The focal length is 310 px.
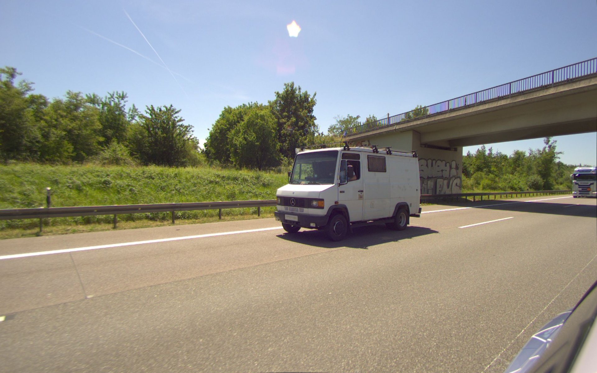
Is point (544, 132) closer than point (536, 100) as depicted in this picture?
No

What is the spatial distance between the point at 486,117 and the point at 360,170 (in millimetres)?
19775

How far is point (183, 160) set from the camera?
1261 inches

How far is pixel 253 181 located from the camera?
1987 cm

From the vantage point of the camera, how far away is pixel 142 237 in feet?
27.8

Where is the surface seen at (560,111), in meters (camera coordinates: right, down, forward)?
(16.21, -4.21, 18.83)

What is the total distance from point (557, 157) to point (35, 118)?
8017cm

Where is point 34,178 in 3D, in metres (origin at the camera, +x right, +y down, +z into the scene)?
(-10.58, -0.17, 12.53)

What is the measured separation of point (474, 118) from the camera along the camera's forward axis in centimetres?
2352

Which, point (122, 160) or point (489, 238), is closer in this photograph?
point (489, 238)

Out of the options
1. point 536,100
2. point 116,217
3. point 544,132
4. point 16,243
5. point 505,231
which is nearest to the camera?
point 16,243

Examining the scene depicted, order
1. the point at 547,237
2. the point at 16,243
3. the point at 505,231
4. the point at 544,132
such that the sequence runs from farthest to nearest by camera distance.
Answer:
1. the point at 544,132
2. the point at 505,231
3. the point at 547,237
4. the point at 16,243

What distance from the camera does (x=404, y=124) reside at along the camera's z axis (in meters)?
28.3

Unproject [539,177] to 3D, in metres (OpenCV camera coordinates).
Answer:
(45.23, -1.02, 57.14)

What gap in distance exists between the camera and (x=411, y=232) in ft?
31.1

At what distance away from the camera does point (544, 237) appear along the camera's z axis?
842cm

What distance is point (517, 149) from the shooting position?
77.3 m

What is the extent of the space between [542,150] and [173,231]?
75019 millimetres

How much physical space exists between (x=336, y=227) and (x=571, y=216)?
13.2 m

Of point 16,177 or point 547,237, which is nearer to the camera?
point 547,237

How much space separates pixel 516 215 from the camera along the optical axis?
47.7ft

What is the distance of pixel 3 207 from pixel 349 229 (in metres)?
11.8

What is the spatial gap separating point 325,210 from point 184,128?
2673 centimetres
